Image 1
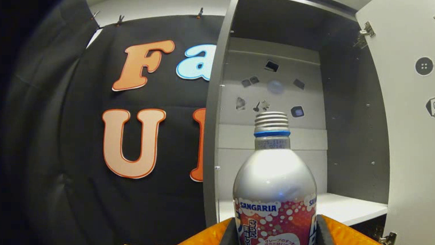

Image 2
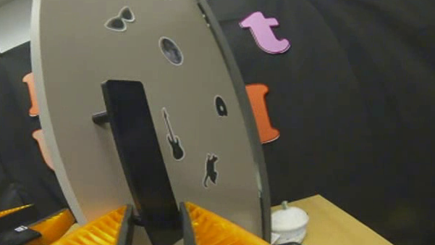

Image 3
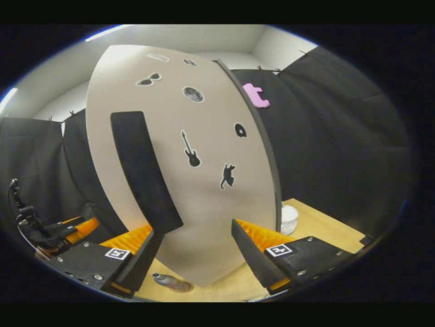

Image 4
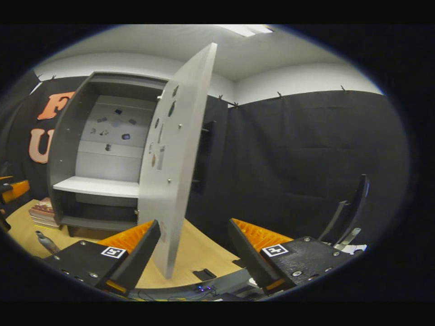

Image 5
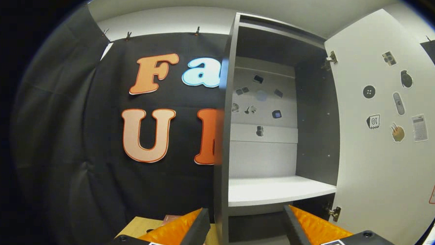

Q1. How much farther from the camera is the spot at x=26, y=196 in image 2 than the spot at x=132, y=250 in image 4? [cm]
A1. 45 cm

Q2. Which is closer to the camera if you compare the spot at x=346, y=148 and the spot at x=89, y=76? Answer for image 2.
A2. the spot at x=89, y=76

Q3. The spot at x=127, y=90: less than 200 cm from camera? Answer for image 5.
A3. yes

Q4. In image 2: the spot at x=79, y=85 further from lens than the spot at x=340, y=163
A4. no

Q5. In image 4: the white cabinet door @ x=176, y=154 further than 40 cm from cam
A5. no

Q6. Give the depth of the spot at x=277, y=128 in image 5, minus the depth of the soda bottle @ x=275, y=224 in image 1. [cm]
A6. 53 cm

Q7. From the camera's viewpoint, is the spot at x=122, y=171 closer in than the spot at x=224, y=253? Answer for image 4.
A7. no

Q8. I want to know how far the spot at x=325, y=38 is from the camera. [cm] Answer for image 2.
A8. approximately 89 cm

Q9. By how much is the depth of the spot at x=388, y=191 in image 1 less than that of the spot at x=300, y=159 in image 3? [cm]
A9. 77 cm

